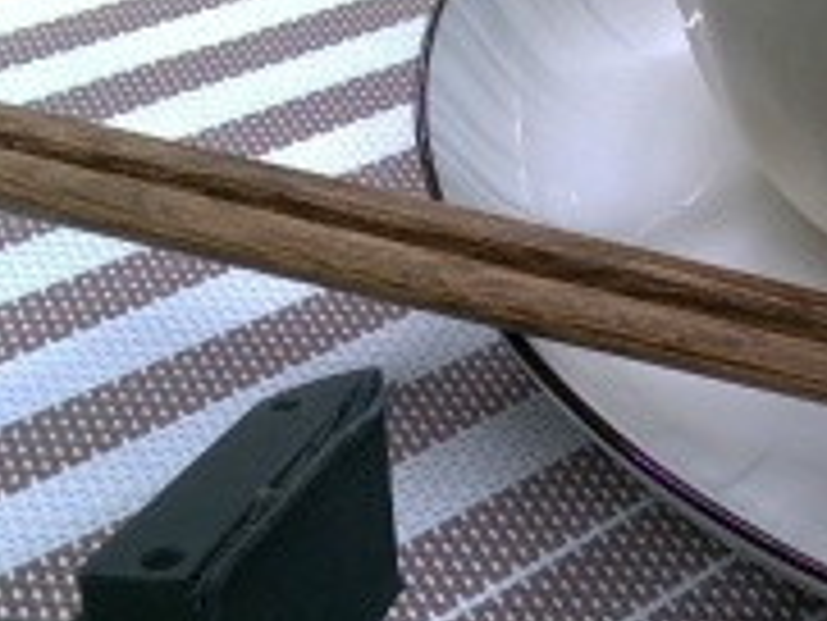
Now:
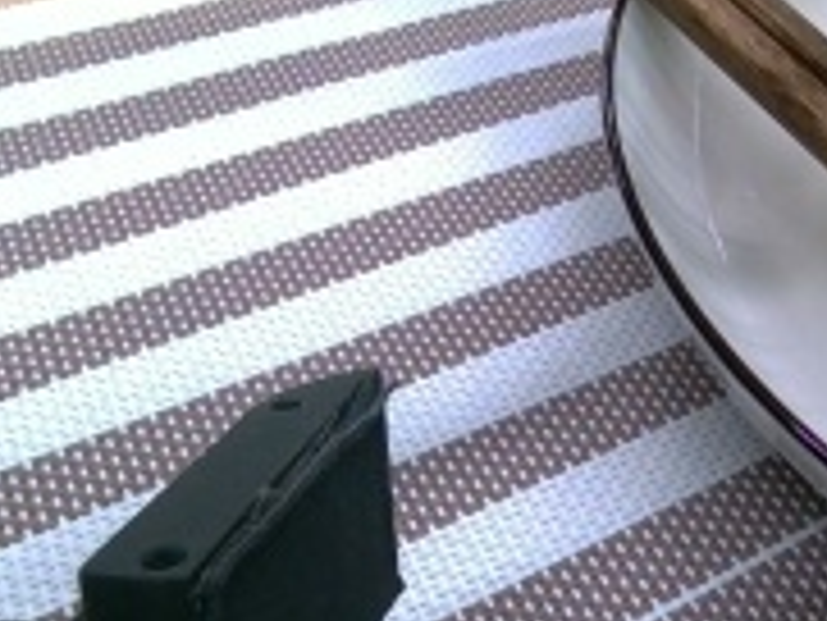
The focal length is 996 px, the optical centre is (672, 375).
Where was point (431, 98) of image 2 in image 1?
[328, 86]
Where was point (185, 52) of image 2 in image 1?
[87, 54]
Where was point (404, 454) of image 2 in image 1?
hidden
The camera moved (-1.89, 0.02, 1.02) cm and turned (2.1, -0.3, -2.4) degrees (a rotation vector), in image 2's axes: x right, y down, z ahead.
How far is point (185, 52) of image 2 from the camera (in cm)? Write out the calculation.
Same point in image 1: (87, 54)
Lens distortion: small
Corrected for the turn = (87, 54) rotated by (-2.1, 0.3, 2.4) degrees = (114, 71)
Disparity in x = 114 - 185 = -71 px
Pixels from centre = 114 - 672 = -558 px
Depth = (focal length * move right - pixels from centre * move ahead) / disparity = (996 * (-1.89) - (-558) * 1.02) / (-71) = (-1882.44 - (-569.16)) / (-71) = -1313.28 / (-71) = 18.5 cm
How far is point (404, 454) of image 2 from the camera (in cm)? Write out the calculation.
Same point in image 1: hidden, so can't triangulate
Depth: about 13.4 cm
